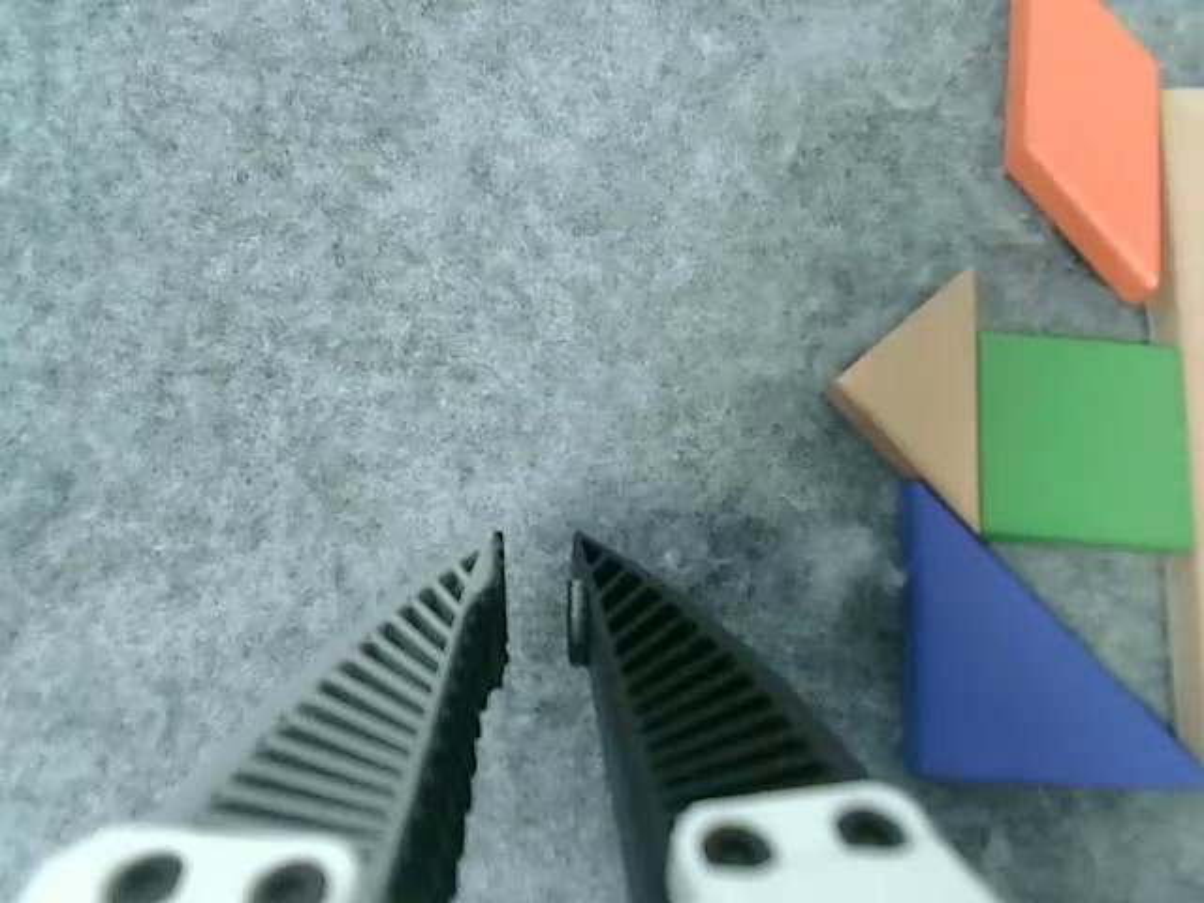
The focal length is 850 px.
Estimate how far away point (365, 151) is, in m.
0.169
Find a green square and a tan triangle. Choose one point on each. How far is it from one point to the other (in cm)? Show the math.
Green square: at (1080, 441), depth ≈ 14.3 cm
Tan triangle: at (926, 392), depth ≈ 14.6 cm
Difference across the image ≈ 2.6 cm
Depth difference = 14.6 - 14.3 = 0.3 cm
Distance = √(difference across the image² + depth difference²) = √(2.6² + 0.3²) = 2.6 cm
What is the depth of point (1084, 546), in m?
0.143
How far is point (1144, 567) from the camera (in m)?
0.149
